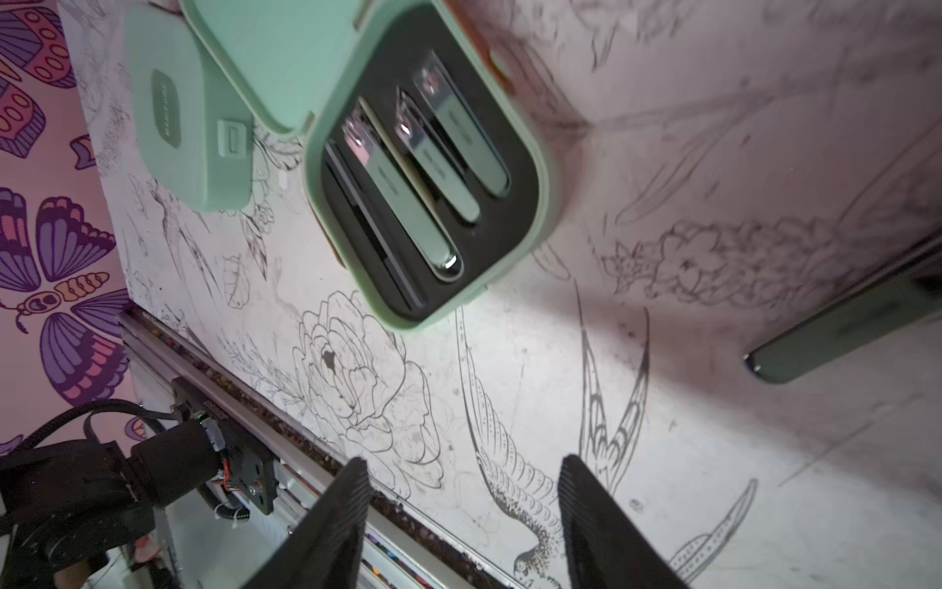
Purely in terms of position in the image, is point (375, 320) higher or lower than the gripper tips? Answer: higher
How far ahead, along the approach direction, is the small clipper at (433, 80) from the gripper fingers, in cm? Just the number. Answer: 8.4
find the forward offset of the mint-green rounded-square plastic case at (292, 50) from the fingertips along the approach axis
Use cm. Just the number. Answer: 13.2
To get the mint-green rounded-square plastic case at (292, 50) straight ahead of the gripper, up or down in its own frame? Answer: up
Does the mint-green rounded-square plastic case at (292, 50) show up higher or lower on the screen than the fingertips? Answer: higher
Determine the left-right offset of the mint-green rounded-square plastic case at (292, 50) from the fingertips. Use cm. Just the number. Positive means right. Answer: -8.7
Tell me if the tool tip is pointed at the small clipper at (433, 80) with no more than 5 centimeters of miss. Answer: nope
